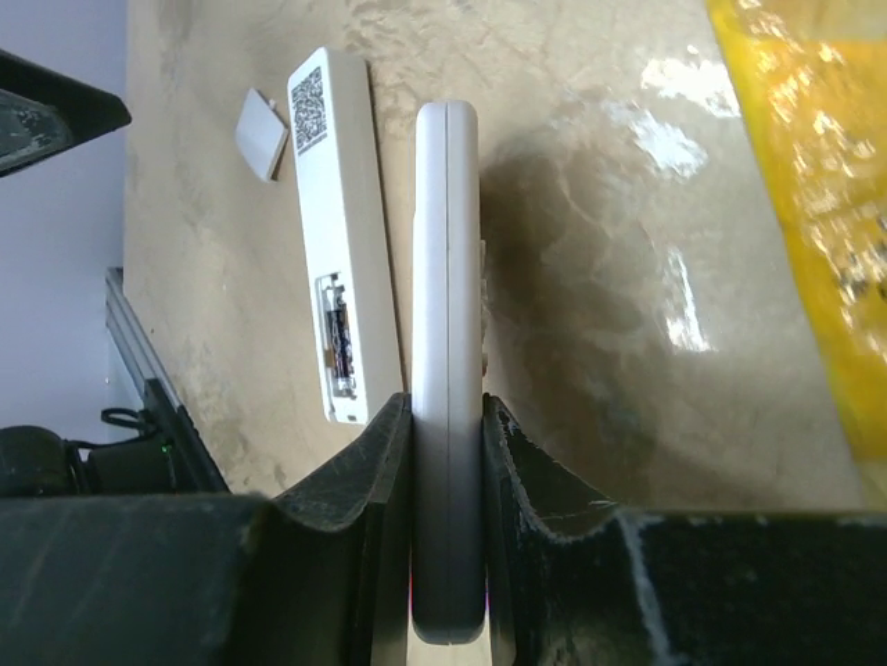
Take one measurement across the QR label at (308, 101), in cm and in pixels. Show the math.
Real size ~ 2.8 cm
Edge pixels: (306, 78), (312, 145)
Size in pixels = sqrt((312 - 306)**2 + (145 - 78)**2) = 67 px
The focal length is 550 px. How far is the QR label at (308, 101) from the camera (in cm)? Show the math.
Depth = focal length * real size / size in pixels = 550 * 2.8 / 67 = 23.0 cm
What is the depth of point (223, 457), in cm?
40.5
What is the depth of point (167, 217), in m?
0.45
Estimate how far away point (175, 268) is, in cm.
44.9
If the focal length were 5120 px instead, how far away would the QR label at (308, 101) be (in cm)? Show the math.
Depth = focal length * real size / size in pixels = 5120 * 2.8 / 67 = 214.0 cm
